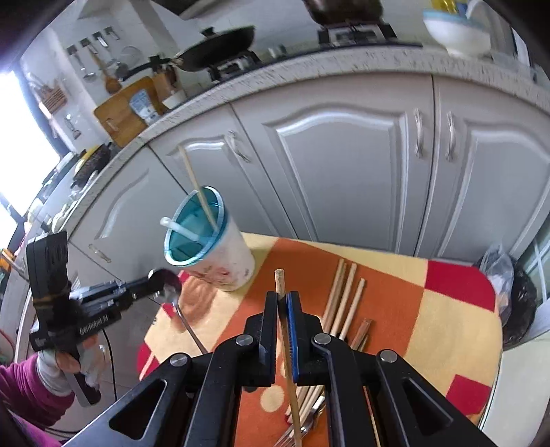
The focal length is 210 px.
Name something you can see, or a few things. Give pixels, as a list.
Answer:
- black bag (516, 292)
- bowl (457, 31)
- pan (220, 37)
- fork (303, 429)
- wooden chopstick (280, 281)

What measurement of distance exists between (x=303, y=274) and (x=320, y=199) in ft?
1.100

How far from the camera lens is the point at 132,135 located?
751 mm

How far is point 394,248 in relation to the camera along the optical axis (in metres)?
0.640

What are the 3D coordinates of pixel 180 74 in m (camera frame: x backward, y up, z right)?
(-0.736, 0.864, -0.494)

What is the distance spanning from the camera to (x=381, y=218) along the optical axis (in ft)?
1.827

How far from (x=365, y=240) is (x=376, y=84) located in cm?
50.1

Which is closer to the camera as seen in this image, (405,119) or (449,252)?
(405,119)

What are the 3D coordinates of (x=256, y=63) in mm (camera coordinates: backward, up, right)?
(-422, 498, -57)

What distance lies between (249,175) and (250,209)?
18.4 centimetres

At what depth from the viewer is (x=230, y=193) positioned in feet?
2.435

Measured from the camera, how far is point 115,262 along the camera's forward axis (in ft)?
1.996

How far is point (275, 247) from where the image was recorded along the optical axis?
37.7 cm

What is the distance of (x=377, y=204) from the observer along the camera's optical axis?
1.703ft

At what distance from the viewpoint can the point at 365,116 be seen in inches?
13.20

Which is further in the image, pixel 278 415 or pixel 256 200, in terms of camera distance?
pixel 256 200

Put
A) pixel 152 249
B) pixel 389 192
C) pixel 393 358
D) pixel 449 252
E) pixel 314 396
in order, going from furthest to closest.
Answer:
1. pixel 152 249
2. pixel 449 252
3. pixel 389 192
4. pixel 314 396
5. pixel 393 358

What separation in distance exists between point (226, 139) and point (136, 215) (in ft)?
1.488
